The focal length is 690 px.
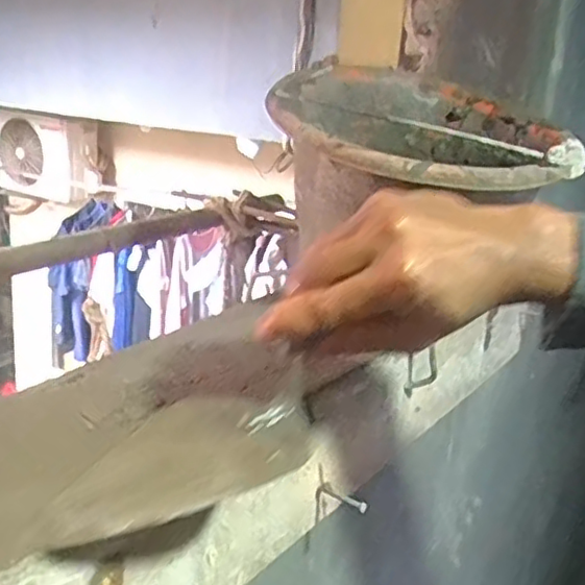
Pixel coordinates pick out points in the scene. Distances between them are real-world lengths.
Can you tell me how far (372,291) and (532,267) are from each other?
0.309 feet

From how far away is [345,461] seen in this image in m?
0.507

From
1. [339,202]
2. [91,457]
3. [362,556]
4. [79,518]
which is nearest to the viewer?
[79,518]

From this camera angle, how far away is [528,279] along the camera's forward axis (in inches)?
14.09

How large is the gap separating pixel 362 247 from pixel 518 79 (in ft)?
1.575

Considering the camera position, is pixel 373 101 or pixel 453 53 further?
pixel 453 53

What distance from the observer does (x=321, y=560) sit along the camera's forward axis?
535mm

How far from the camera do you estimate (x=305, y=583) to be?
1.723 feet

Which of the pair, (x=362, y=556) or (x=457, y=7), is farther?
(x=457, y=7)

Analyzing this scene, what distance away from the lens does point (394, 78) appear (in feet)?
2.175

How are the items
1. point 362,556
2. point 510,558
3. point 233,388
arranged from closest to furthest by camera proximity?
point 233,388 → point 362,556 → point 510,558

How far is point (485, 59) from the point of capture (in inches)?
27.87

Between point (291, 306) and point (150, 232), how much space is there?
0.386 m

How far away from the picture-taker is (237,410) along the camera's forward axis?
36.4 cm

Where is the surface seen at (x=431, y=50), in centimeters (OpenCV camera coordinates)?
(15.2, -26.4, 75.3)

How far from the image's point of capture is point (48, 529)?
0.292m

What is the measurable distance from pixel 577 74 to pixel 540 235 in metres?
0.620

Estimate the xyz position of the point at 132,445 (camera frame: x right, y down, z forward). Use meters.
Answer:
(-0.081, 0.078, 0.349)

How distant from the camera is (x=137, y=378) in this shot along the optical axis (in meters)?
0.437

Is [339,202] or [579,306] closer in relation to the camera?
[579,306]

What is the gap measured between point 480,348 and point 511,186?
11.24 inches

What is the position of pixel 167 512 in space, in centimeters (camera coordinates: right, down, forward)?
(-5.4, 9.6, 29.9)

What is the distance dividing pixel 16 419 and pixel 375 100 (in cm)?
44.4
